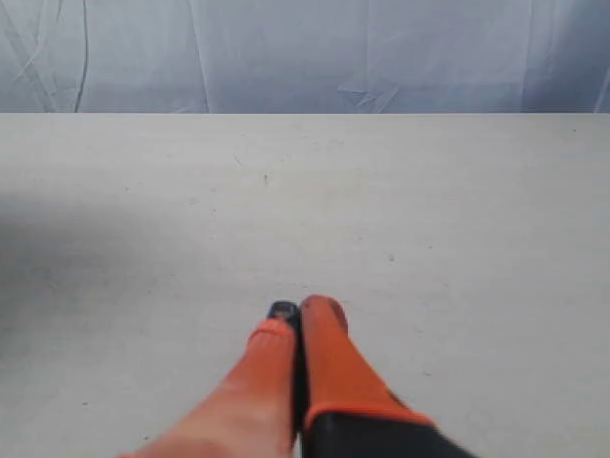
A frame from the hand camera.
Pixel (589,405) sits 0.303 meters from the camera.
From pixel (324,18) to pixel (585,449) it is 0.593 meters.
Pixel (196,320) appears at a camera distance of 0.367 meters.
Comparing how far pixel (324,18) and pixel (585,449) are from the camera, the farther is pixel (324,18).
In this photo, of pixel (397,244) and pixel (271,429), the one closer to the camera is pixel (271,429).
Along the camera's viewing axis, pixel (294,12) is 0.682 meters out.
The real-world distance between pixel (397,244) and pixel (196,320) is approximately 0.181 meters.
